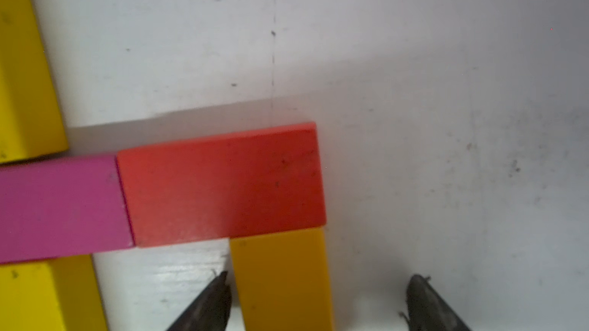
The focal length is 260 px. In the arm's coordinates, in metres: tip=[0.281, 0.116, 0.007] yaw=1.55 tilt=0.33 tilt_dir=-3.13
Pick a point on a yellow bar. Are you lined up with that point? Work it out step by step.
Yellow bar: pixel (279, 263)
Where the gripper would land: (323, 292)
Gap right in the picture ~ -0.014 m
Gap up in the picture ~ 0.018 m
Picture right, in the arm's axes = (cos(yaw), sin(yaw)) = (cos(1.55), sin(1.55)) = (0.021, 1.000)
Picture up, in the arm's axes = (-sin(yaw), cos(yaw)) = (-1.000, 0.021)
Move = gap right * picture right + gap up * picture up = -0.014 * (0.021, 1.000) + 0.018 * (-1.000, 0.021) = (-0.018, -0.014) m
Target = tip + move = (0.281, 0.116) + (-0.018, -0.014) = (0.263, 0.102) m
Length of the move = sqrt((-0.018)**2 + (-0.014)**2) = 0.023 m
Lined up (within 0.02 m)? 0.023 >= 0.02, so no
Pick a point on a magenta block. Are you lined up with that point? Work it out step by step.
Magenta block: pixel (46, 209)
Where the gripper would land: (323, 292)
Gap right in the picture ~ -0.087 m
Gap up in the picture ~ 0.033 m
Picture right, in the arm's axes = (cos(yaw), sin(yaw)) = (cos(1.55), sin(1.55)) = (0.021, 1.000)
Picture up, in the arm's axes = (-sin(yaw), cos(yaw)) = (-1.000, 0.021)
Move = gap right * picture right + gap up * picture up = -0.087 * (0.021, 1.000) + 0.033 * (-1.000, 0.021) = (-0.035, -0.086) m
Target = tip + move = (0.281, 0.116) + (-0.035, -0.086) = (0.246, 0.030) m
Length of the move = sqrt((-0.035)**2 + (-0.086)**2) = 0.093 m
Lined up (within 0.02 m)? 0.093 >= 0.02, so no
